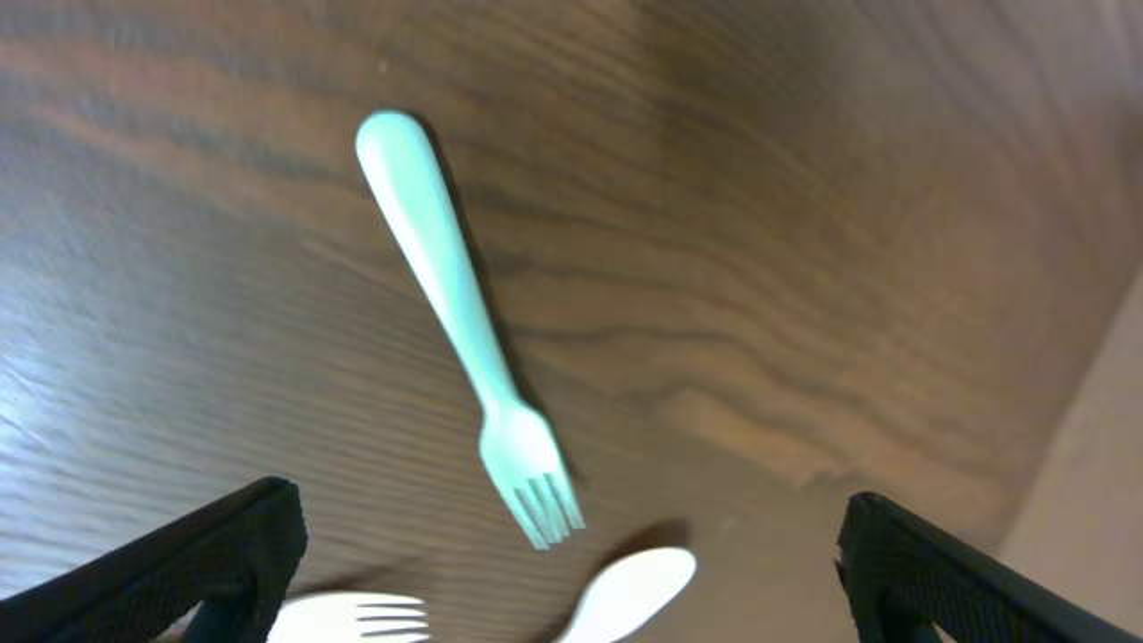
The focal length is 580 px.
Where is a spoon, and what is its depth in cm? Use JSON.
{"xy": [640, 581], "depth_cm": 24.7}
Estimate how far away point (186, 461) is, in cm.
17.8
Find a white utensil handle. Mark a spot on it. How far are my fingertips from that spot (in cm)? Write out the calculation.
Where the fingertips would meet: at (565, 531), depth ≈ 9.5 cm
White utensil handle: at (395, 149), depth ≈ 17.9 cm
Ahead = object depth - fingertip depth = 17.9 - 9.5 = 8.4 cm
Right of the fingertips ≈ -5.3 cm
Down from the fingertips ≈ -8.7 cm
Total distance = √(ahead² + right² + down²) = √(8.4² + (-5.3)² + (-8.7)²) = 13.2 cm
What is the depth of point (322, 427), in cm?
19.1
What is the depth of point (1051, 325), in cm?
33.3
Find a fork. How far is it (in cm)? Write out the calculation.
Position in the image: (522, 458)
Opposite edges: (380, 113), (556, 541)
Size in pixels = √((556 - 380)² + (541 - 113)²) = 463 px
Actual size ≈ 17.0 cm
Distance = focal length × actual size / size in pixels = 580 × 17.0 / 463 = 21.3 cm
